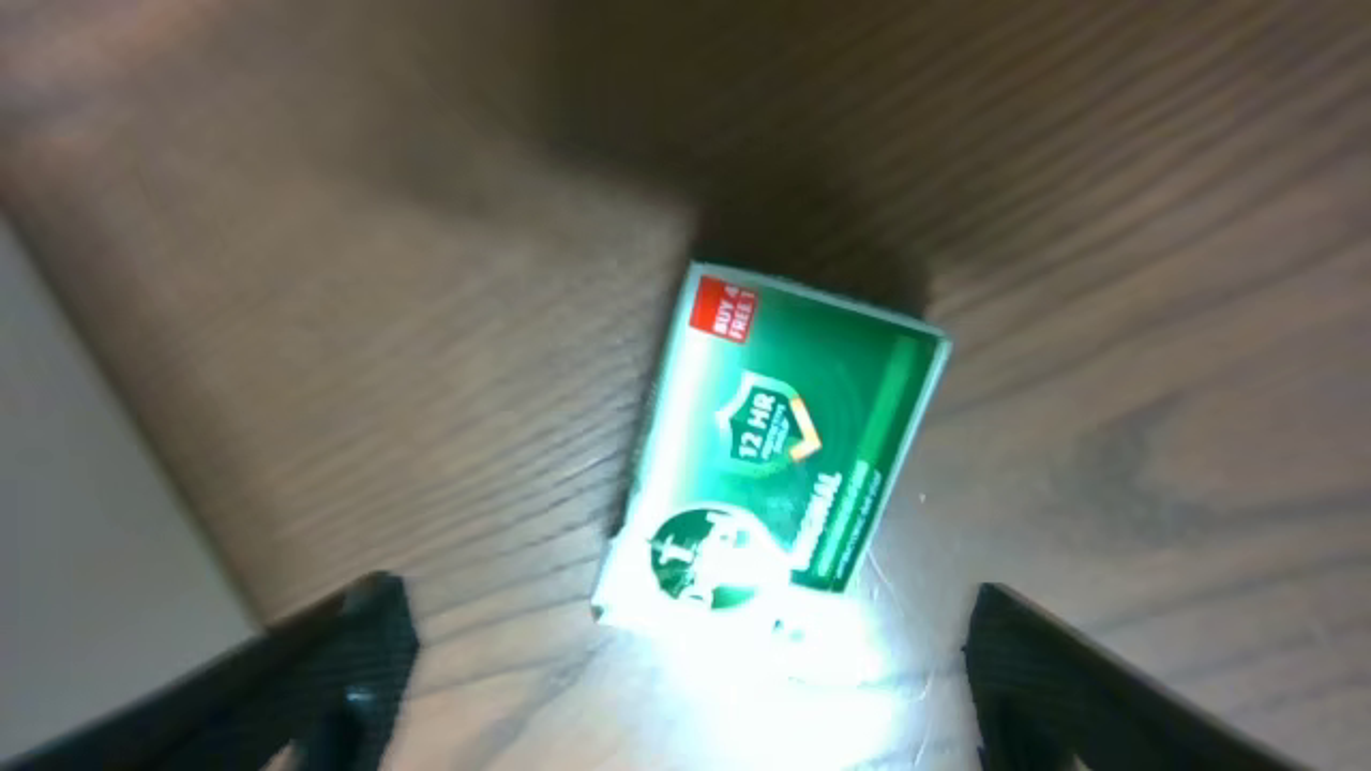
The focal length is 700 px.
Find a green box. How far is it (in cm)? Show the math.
Position in the image: (797, 378)
Endpoints: (725, 624), (823, 294)
Apparent size = √((823 − 725)² + (624 − 294)²) = 344 px
Real size ≈ 7.4 cm
Distance from the camera = focal length × real size ÷ apparent size = 700 × 7.4 ÷ 344 = 15.1 cm
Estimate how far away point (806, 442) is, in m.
0.142
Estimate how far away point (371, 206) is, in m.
0.172
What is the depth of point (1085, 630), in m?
0.182
